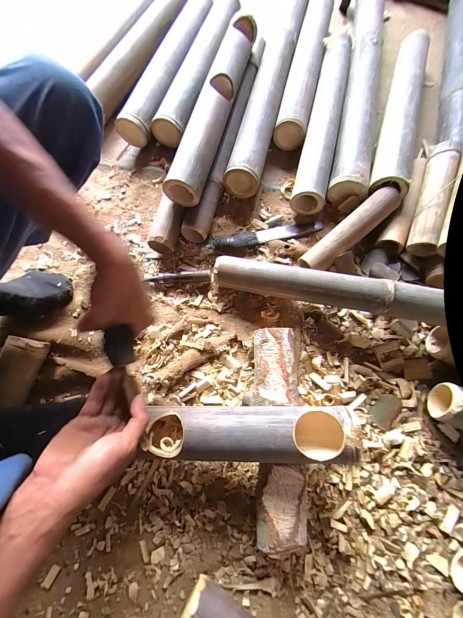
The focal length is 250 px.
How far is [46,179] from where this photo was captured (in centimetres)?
23.7

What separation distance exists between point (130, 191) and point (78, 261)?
21.3 centimetres

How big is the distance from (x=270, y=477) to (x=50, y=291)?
0.535 metres

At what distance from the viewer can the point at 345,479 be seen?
0.423 meters

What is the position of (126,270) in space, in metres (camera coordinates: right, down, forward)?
(-0.118, -0.044, 0.284)

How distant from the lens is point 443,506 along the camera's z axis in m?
0.408

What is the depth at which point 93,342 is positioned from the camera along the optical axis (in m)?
0.508

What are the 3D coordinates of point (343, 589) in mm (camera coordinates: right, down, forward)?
(168, 421, 380)

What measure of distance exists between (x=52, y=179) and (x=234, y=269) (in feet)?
1.005

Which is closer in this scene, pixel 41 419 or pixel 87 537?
pixel 41 419

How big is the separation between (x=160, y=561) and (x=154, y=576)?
23mm

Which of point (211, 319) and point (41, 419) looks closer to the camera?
point (41, 419)

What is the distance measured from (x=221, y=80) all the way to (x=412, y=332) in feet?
2.184

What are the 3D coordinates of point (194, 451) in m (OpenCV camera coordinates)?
(-0.053, 0.201, 0.358)

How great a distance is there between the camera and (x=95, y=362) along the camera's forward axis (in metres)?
0.498

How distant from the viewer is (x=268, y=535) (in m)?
0.358

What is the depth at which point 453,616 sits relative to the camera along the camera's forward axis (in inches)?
14.09

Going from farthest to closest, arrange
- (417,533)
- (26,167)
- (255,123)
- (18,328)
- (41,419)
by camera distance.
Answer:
(255,123), (18,328), (417,533), (41,419), (26,167)

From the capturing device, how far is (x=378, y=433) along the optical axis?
0.438 meters

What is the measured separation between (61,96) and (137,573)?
0.678 metres

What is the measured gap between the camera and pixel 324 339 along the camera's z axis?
1.623 feet

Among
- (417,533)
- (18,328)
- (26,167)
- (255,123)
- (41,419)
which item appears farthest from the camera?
(255,123)

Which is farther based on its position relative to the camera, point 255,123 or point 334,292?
point 255,123
